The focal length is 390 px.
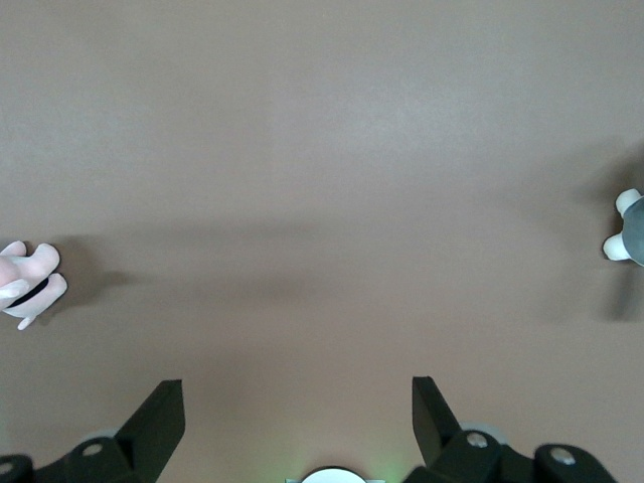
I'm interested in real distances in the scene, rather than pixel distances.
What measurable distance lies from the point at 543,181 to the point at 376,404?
458 mm

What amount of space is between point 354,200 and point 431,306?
216 millimetres

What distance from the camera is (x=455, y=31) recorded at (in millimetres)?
561

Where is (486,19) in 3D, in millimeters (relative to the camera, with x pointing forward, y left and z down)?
(556, -233, -322)

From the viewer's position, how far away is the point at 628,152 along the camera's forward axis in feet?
1.912

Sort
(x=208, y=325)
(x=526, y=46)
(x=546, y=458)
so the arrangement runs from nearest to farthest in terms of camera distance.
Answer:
(x=546, y=458), (x=526, y=46), (x=208, y=325)

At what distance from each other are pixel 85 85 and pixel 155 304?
36.4cm

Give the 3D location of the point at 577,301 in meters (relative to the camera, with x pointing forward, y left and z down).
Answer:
(0.631, -0.413, 0.095)

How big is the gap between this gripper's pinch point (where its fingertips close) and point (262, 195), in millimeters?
482

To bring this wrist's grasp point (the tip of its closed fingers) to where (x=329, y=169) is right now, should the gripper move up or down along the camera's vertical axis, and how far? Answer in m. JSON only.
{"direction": "up", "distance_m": 0.174}

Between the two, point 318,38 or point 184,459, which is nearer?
point 318,38

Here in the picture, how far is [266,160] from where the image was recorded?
23.90 inches

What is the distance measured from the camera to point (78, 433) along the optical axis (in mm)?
716

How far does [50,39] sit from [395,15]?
519 mm

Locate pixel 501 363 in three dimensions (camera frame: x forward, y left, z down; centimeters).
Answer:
(65.7, -30.1, 20.5)

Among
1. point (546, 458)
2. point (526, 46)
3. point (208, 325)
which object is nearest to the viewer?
point (546, 458)

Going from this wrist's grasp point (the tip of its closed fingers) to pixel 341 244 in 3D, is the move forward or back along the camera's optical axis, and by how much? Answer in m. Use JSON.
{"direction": "forward", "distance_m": 0.464}

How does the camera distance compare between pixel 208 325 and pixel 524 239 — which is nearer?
pixel 524 239

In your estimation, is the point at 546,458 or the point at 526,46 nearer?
the point at 546,458

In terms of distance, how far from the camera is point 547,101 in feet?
1.882

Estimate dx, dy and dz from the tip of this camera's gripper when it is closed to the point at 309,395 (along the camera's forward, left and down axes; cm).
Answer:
(51.9, 1.6, 20.9)

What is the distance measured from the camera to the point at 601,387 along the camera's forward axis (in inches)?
25.92

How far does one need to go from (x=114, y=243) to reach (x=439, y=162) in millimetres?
541

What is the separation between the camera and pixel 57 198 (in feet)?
2.071

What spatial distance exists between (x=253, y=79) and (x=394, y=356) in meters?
0.501

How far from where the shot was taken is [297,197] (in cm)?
61.6

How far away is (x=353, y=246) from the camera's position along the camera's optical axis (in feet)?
2.060
